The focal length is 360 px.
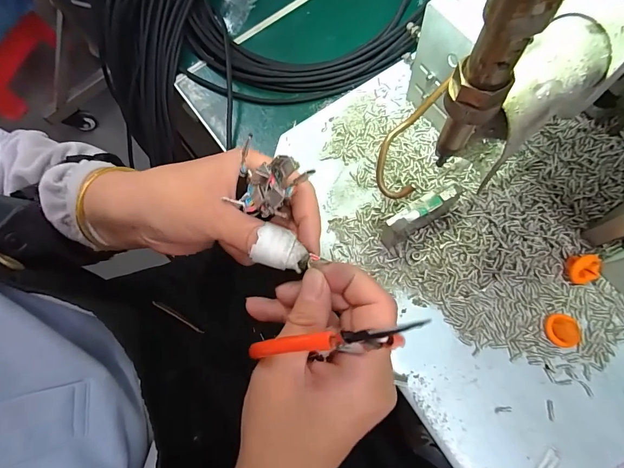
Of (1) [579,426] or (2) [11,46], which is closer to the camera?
(1) [579,426]

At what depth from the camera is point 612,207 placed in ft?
0.783

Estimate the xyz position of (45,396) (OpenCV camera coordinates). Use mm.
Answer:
(-138, 85, 185)

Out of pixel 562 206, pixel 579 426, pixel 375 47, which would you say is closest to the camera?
pixel 579 426

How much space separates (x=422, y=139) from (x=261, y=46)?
0.629ft

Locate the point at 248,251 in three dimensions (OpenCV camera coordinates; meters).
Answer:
(-0.033, 0.009, 0.183)

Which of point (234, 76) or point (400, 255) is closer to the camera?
point (400, 255)

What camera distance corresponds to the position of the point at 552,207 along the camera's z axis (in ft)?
0.800

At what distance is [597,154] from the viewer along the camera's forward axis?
25.3 centimetres

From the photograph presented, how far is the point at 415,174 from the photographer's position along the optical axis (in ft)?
0.854

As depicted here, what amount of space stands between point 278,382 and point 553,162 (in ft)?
0.788

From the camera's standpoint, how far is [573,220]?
24.0 centimetres

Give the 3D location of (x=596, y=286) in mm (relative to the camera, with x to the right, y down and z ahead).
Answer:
(182, 34, 229)

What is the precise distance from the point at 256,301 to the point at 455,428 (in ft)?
0.461

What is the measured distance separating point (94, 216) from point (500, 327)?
0.857ft

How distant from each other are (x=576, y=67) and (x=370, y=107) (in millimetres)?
164

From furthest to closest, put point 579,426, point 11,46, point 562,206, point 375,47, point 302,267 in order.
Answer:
point 11,46 → point 375,47 → point 562,206 → point 579,426 → point 302,267

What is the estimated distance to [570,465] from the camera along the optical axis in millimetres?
202

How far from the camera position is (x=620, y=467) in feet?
0.656

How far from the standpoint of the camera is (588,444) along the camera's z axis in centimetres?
20.4

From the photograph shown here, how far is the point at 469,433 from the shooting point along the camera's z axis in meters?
0.211

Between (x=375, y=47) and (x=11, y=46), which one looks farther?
(x=11, y=46)

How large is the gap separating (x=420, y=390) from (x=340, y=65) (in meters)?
0.256
